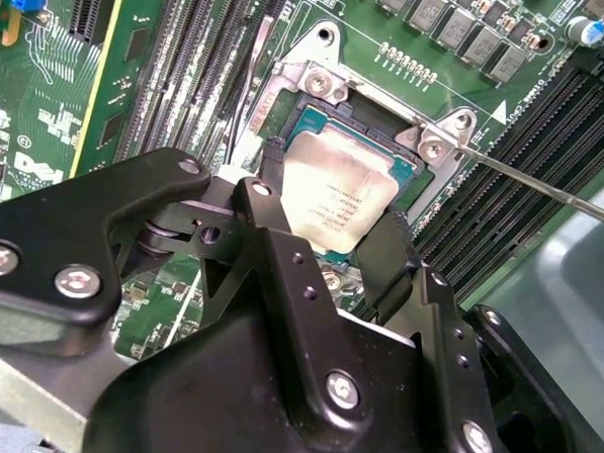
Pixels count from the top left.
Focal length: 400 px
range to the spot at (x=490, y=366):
10.4 centimetres
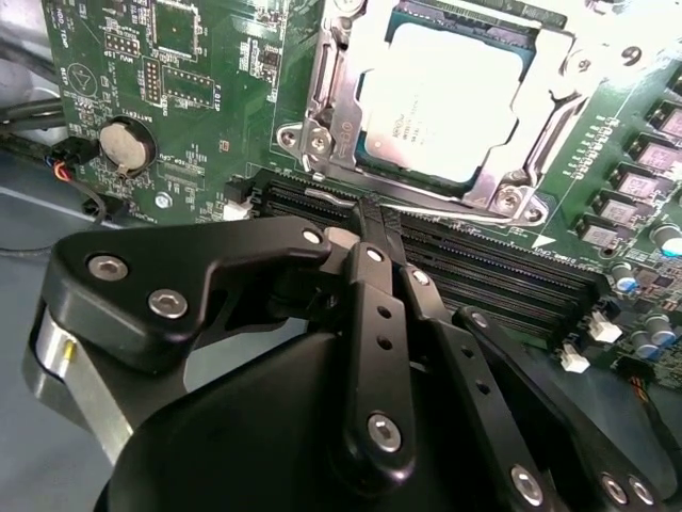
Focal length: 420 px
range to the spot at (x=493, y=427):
7.3 centimetres
